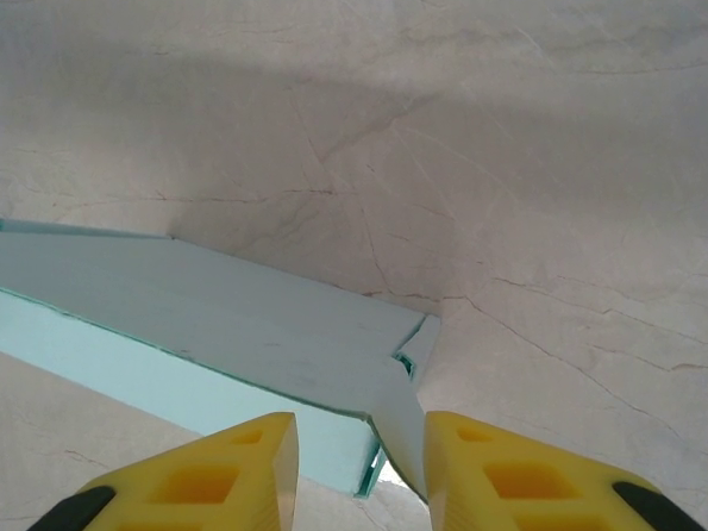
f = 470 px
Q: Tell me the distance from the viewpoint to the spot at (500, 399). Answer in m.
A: 0.215
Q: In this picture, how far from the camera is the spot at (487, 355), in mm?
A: 216
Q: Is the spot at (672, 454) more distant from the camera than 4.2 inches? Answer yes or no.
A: yes
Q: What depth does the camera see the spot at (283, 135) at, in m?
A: 0.238
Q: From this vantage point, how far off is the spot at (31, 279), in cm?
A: 15.2
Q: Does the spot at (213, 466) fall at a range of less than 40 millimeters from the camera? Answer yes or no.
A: no
